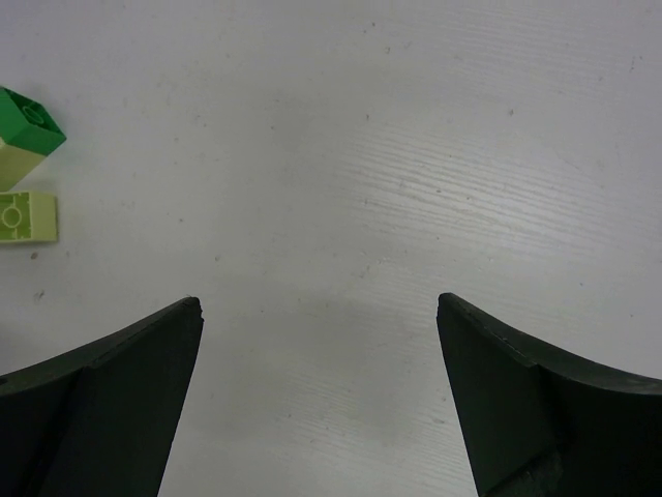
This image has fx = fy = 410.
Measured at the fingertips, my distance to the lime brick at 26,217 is 21.8cm.
